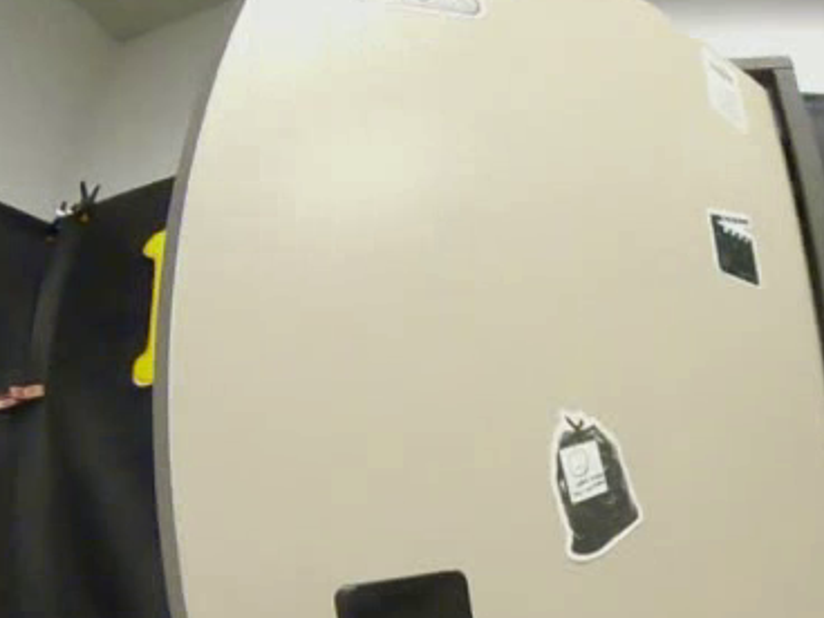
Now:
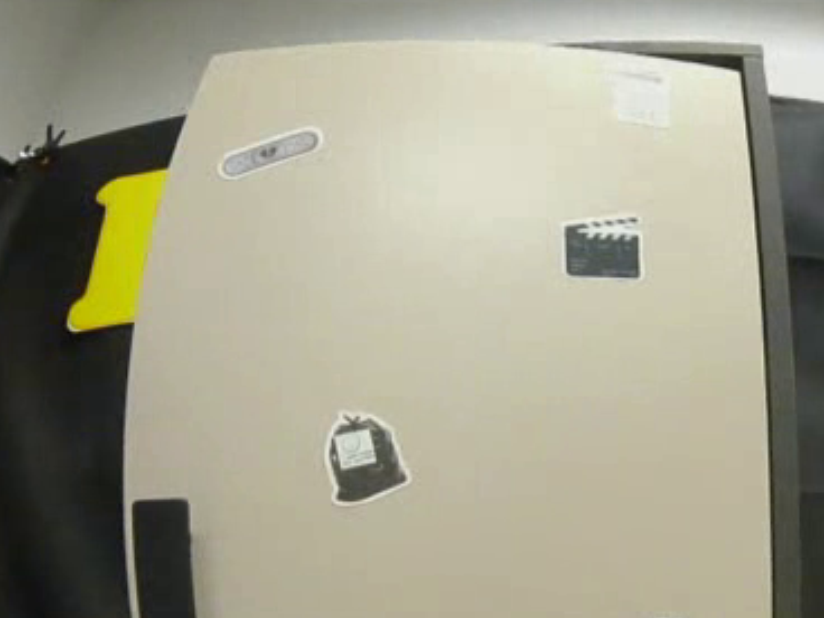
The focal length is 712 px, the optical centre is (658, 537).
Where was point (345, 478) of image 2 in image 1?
moved
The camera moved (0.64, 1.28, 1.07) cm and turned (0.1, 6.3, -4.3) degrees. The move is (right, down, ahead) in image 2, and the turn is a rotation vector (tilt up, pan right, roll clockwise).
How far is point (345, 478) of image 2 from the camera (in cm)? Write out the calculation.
Match in image 1: it moved, so can't triangulate
Estimated depth: about 30.3 cm
